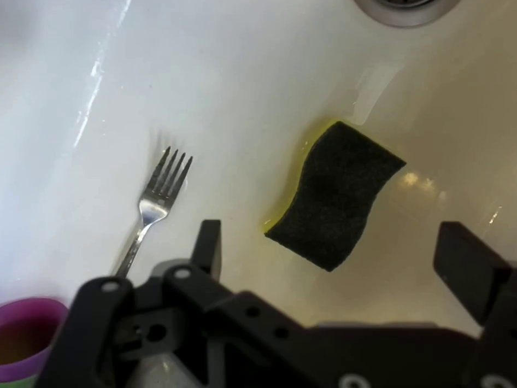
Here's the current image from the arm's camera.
Before I go further, how long is the wavy sponge? Answer in mm.
115 mm
To grasp the wavy sponge, what opening width is needed? Answer in mm.
70 mm
How far away from the viewer does the purple cup sit? Answer in mm.
340 mm
For this image, determine the depth of the silver fork. Answer in mm.
343 mm
